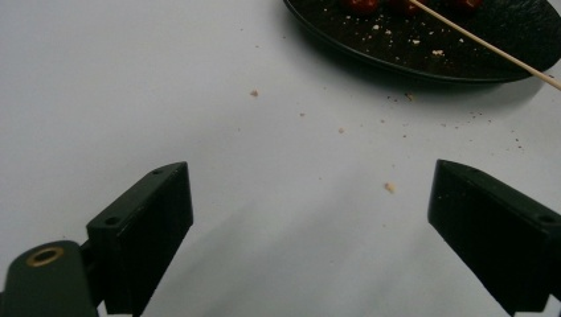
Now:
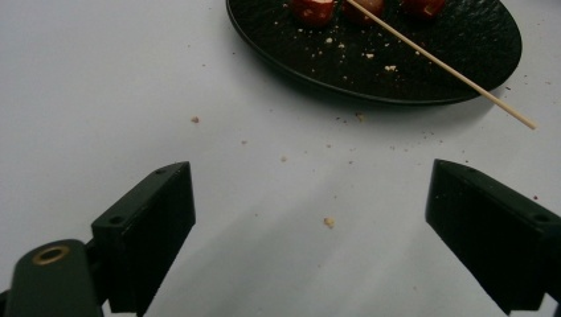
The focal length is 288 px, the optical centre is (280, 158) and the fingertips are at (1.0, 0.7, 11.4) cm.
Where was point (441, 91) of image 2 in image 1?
[491, 72]
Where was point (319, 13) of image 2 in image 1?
[367, 1]
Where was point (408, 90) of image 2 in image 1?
[458, 70]
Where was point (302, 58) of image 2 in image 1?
[353, 41]
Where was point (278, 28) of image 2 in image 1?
[327, 14]
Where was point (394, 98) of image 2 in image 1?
[448, 75]
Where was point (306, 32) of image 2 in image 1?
[353, 19]
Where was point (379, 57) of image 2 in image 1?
[425, 43]
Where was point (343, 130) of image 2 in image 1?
[395, 108]
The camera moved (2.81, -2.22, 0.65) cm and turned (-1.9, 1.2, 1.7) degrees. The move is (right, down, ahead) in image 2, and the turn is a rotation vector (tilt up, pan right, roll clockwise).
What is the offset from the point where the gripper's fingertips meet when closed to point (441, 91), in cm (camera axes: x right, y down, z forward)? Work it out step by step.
In image 1: (491, 72)
Lens distortion: small
Corrected for the turn = (491, 72) rotated by (1.9, -1.2, -1.7) degrees = (481, 57)
Disparity in x = 481 − 441 = 40 px
Pixels from centre = 481 − 280 = 201 px
Depth = (focal length × move right − pixels from centre × move ahead) / disparity = (288 × 2.81 − 201 × 0.65) / 40 = (809.28 − 130.65) / 40 = 678.63 / 40 = 17.0 cm
Right of the camera = (x − centre x) × depth / focal length = (441 − 280) × 17.0 / 288 = 9.5 cm
Down from the camera = (y − centre y) × depth / focal length = (91 − 158) × 17.0 / 288 = -4.0 cm
Offset = (right, down, depth) − fingertips = (9.5, -4.0, 17.0) − (1.0, 0.7, 11.4) = (8.5, -4.7, 5.6) cm
Between the fingers? no
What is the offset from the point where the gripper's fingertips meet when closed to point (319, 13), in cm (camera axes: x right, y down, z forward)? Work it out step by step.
In image 1: (367, 1)
Lens distortion: small
Corrected for the turn = (367, 1) rotated by (1.9, -1.2, -1.7) degrees = (357, -13)
Disparity in x = 357 − 319 = 38 px
Pixels from centre = 357 − 280 = 77 px
Depth = (focal length × move right − pixels from centre × move ahead) / disparity = (288 × 2.81 − 77 × 0.65) / 38 = (809.28 − 50.05) / 38 = 759.23 / 38 = 20.0 cm
Right of the camera = (x − centre x) × depth / focal length = (319 − 280) × 20.0 / 288 = 2.7 cm
Down from the camera = (y − centre y) × depth / focal length = (13 − 158) × 20.0 / 288 = -10.1 cm
Offset = (right, down, depth) − fingertips = (2.7, -10.1, 20.0) − (1.0, 0.7, 11.4) = (1.7, -10.8, 8.6) cm
Between the fingers? no
